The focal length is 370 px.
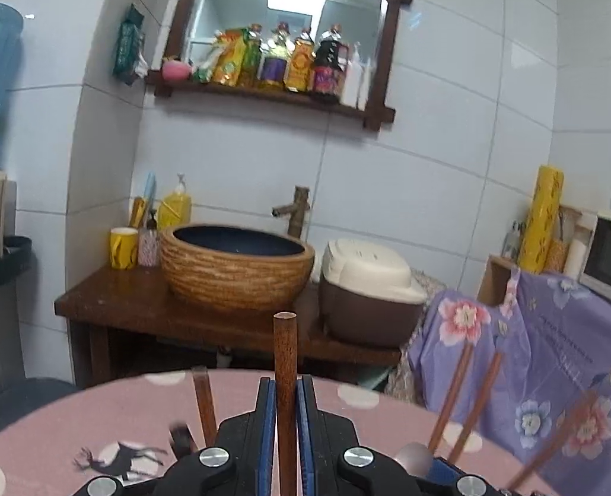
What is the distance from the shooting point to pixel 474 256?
4.061 ft

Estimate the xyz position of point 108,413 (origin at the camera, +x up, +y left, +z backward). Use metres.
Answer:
(-0.208, 0.255, -0.384)

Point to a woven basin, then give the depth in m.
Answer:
[235, 267], 0.720 m

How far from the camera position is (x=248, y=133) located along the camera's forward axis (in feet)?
3.53

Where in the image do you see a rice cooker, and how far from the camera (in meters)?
[369, 294], 0.695 meters

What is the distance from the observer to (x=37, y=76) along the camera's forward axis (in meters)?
0.60

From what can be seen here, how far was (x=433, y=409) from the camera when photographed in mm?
704

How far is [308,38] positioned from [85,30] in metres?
0.62

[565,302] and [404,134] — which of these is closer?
[565,302]

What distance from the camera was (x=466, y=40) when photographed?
106.1 centimetres

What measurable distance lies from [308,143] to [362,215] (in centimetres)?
28.7

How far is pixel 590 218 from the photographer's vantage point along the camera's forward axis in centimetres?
88.6

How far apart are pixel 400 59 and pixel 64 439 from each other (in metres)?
1.28

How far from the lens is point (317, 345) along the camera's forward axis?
733mm

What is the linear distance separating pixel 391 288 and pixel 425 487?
64.9 cm

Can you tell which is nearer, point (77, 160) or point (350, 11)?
point (77, 160)

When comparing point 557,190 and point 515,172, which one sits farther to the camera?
point 515,172

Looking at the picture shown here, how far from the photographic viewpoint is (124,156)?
967mm

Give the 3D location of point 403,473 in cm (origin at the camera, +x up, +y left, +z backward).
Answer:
(-4.9, -2.2, -6.7)

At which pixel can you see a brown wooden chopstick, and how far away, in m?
[286,365], 0.116 m
